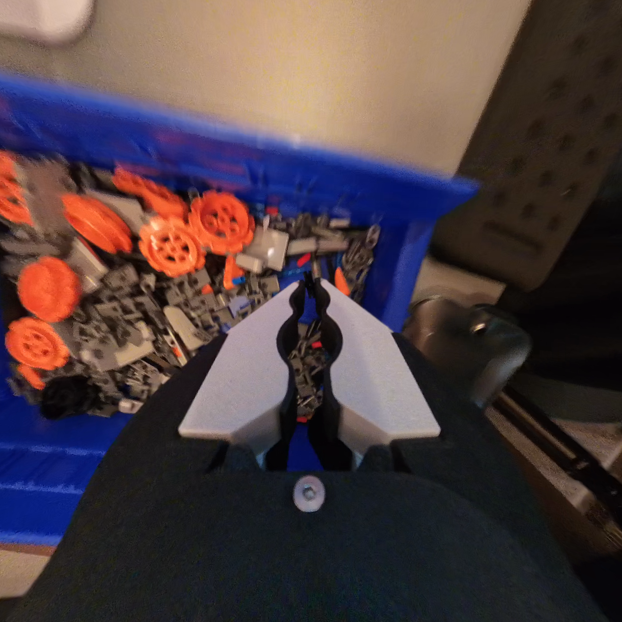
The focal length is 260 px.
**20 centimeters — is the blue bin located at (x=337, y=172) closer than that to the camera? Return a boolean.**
true

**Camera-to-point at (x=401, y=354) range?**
around 8.6 centimeters

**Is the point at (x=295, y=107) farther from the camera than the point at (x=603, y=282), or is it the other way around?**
the point at (x=603, y=282)

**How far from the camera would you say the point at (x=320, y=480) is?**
around 5.1 centimeters

